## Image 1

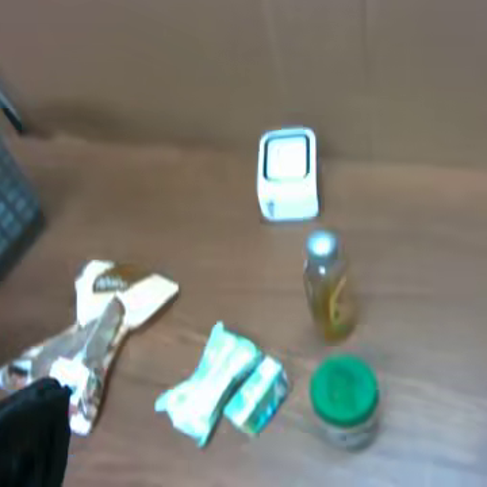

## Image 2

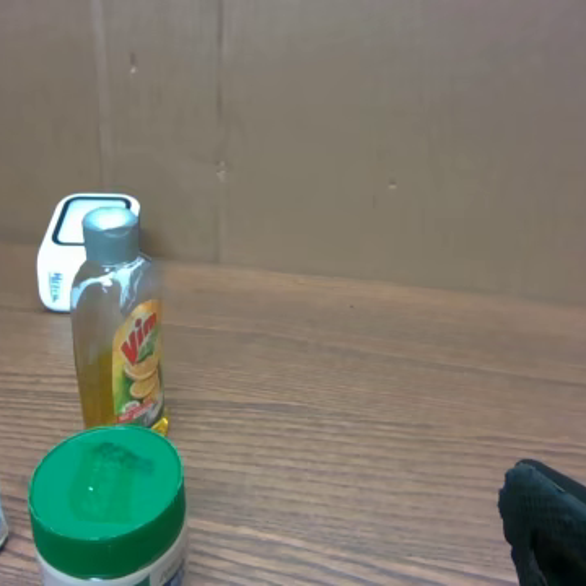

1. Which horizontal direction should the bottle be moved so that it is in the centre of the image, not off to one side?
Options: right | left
right
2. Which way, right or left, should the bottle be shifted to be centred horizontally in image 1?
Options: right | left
left
